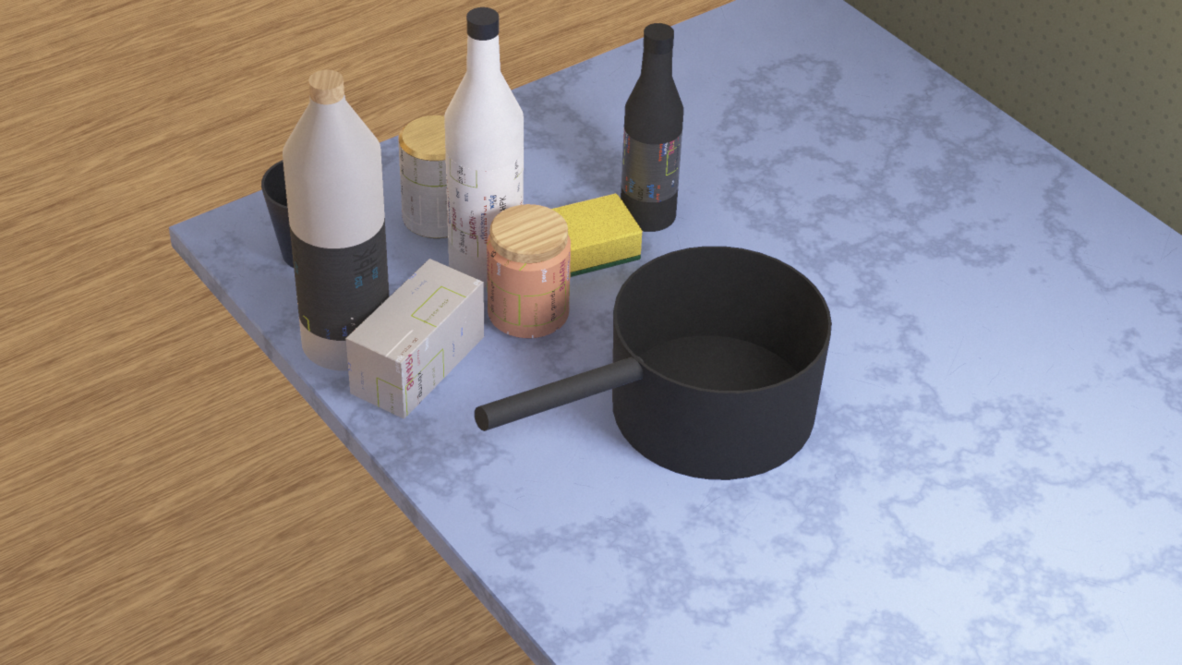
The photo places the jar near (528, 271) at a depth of 186 cm.
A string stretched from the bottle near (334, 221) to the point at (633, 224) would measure 36 cm.
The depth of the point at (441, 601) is 278 cm.
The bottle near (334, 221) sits 176 cm from the camera.
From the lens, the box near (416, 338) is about 181 cm away.
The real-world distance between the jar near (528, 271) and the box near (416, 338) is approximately 13 cm.
